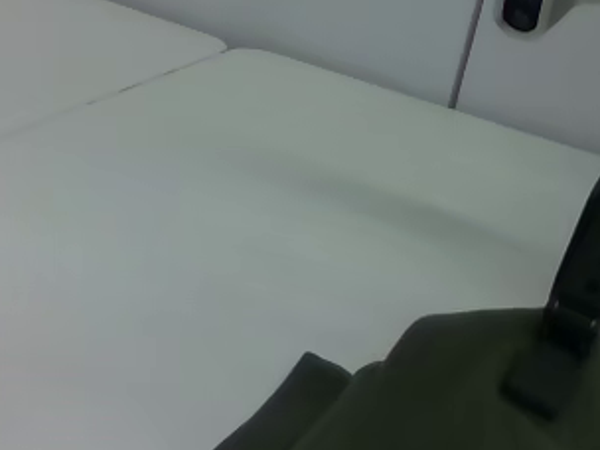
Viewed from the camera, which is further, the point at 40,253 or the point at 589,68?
the point at 589,68

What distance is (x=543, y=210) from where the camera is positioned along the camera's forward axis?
30.12 inches

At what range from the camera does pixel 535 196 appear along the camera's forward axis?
2.575 ft

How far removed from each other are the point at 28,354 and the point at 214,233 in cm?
16.5

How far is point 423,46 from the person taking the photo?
0.927 meters

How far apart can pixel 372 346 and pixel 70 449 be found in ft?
0.552

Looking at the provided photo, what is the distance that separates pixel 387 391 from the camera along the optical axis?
50.2 centimetres

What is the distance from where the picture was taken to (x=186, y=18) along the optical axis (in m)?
1.002

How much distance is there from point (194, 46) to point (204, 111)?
5.97 inches

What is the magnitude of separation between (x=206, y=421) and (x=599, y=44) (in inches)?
20.14

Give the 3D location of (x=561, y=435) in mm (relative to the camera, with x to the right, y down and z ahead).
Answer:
(103, 83, 491)

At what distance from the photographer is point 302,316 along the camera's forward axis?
0.574 metres

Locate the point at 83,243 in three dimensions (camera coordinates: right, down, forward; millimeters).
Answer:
(-108, 9, 597)

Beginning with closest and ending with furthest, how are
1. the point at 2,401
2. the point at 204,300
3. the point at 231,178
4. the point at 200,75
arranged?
the point at 2,401 < the point at 204,300 < the point at 231,178 < the point at 200,75

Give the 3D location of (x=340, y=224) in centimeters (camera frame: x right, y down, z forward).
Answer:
(2.3, -0.1, 68.3)

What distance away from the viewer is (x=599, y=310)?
0.492m

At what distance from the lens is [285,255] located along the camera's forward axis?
0.631 m

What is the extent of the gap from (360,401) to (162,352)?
0.089m

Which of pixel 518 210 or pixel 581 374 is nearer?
pixel 581 374

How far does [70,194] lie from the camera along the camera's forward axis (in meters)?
0.647

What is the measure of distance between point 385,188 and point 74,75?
238 millimetres

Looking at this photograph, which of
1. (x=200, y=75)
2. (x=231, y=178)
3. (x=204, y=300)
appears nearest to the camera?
(x=204, y=300)

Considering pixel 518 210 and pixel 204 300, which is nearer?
pixel 204 300
